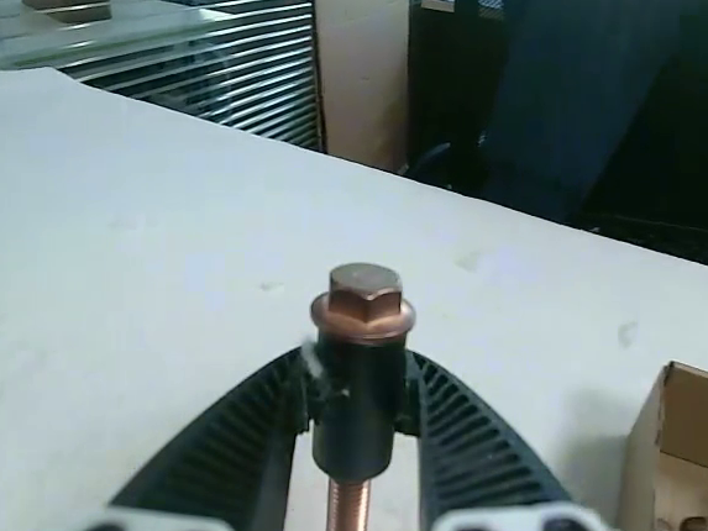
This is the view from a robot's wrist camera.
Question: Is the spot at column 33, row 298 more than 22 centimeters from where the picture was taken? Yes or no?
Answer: Yes.

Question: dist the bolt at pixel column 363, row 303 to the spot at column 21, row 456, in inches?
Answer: Looks like 9.0 inches.

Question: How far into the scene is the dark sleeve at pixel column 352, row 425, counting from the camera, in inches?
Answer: The camera is 4.8 inches from the dark sleeve at pixel column 352, row 425.

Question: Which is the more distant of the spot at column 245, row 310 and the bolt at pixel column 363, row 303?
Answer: The spot at column 245, row 310.

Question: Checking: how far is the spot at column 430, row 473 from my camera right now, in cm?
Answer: About 9.2 centimeters.

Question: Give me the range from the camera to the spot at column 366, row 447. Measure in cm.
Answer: Looks like 12.5 centimeters.

